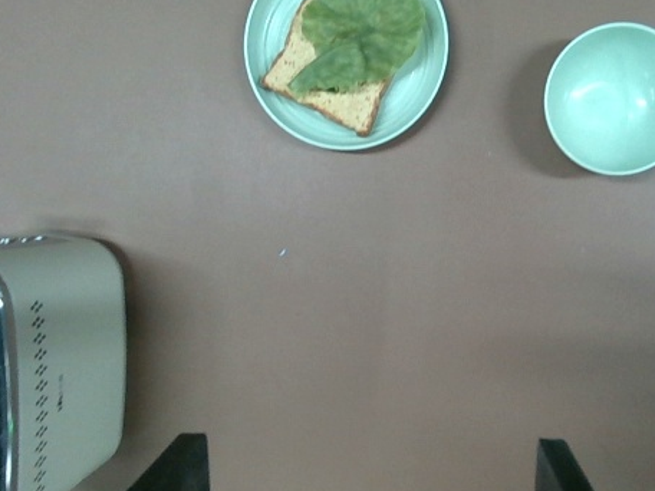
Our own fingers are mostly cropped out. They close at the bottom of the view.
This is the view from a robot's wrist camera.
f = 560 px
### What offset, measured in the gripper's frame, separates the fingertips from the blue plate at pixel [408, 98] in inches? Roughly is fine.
right by 0, up by 7 and forward by 16

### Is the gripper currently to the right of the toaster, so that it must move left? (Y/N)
Y

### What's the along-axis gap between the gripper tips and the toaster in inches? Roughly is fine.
11

